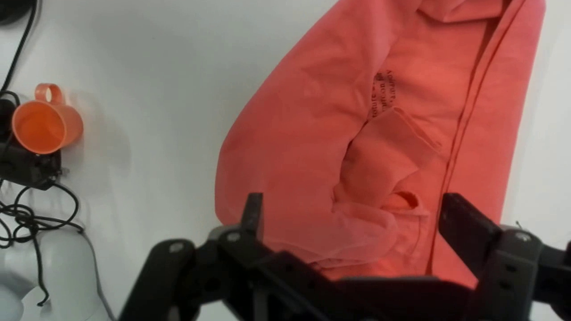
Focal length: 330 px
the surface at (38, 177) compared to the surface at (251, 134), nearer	The surface at (251, 134)
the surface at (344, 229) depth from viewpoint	0.27 m
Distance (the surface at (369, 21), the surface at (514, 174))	0.20 m
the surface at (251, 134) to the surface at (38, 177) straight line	0.30 m
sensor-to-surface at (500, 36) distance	0.27 m
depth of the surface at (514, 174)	0.30 m
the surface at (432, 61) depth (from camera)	0.28 m
